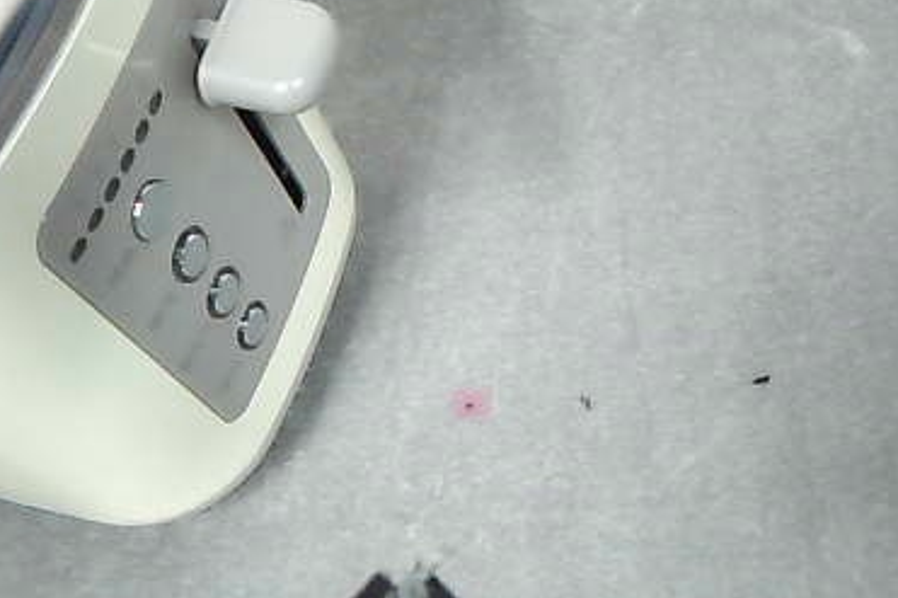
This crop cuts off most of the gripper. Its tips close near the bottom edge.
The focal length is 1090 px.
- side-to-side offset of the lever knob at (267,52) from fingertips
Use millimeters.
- left by 34mm
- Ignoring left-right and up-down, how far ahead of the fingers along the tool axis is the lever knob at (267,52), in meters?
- 0.137m
